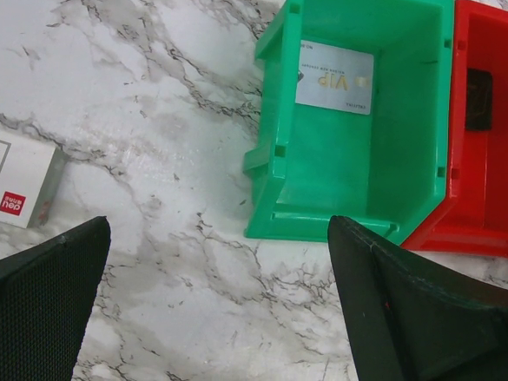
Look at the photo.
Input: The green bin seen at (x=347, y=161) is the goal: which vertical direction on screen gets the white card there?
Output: Down
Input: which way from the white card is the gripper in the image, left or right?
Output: Left
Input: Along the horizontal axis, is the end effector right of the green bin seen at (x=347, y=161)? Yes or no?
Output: No
